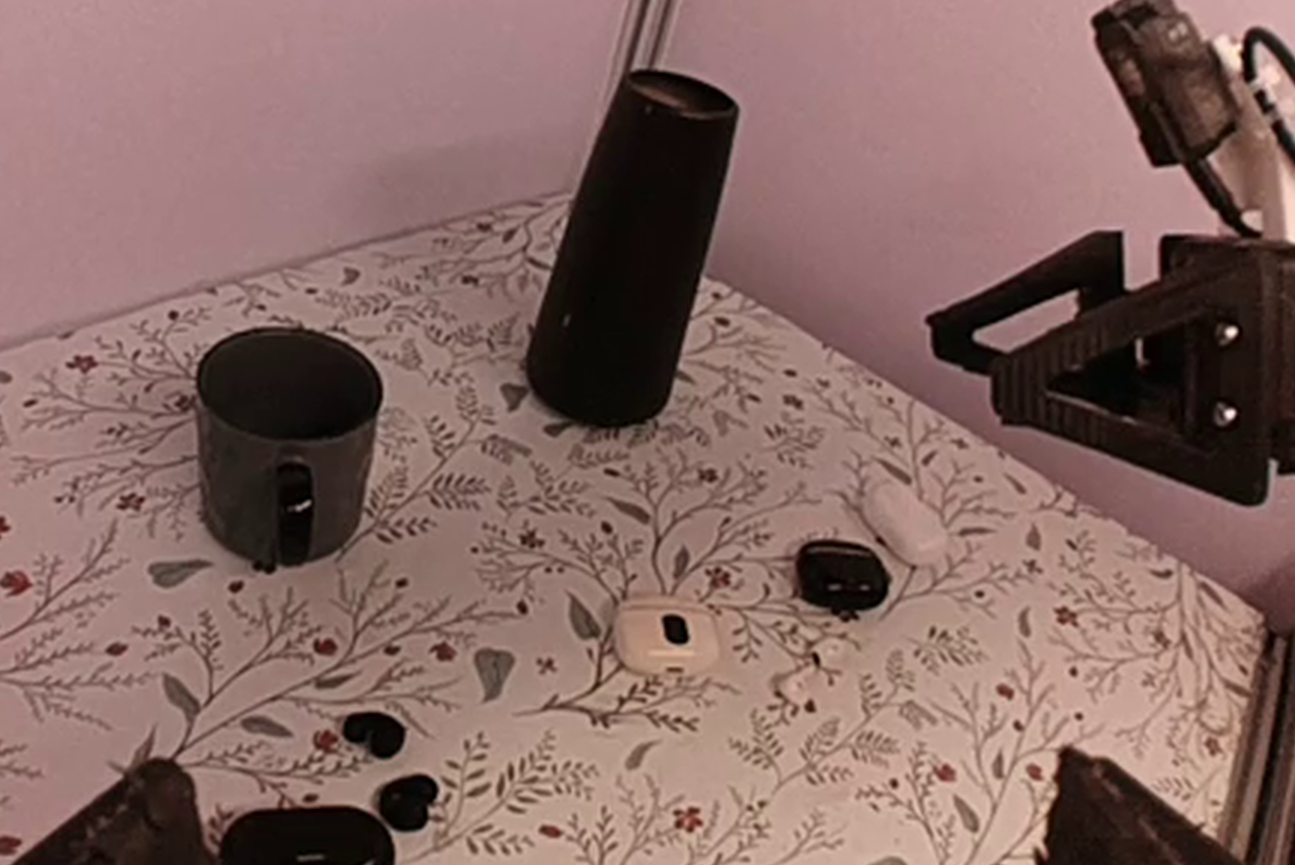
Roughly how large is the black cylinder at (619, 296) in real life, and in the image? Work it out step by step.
True size: about 21.8 cm
Edge pixels: (586, 420), (680, 76)
Size in the image = sqrt((680 - 586)^2 + (420 - 76)^2) = 357 px
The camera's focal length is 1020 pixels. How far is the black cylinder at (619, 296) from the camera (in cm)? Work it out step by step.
Distance = focal length * true size / size in the image = 1020 * 21.8 / 357 = 62.3 cm
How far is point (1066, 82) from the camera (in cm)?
69.4
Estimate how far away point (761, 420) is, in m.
0.699
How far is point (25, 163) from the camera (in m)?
0.511
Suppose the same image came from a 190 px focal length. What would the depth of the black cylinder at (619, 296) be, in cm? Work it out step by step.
Distance = focal length * true size / size in the image = 190 * 21.8 / 357 = 11.6 cm
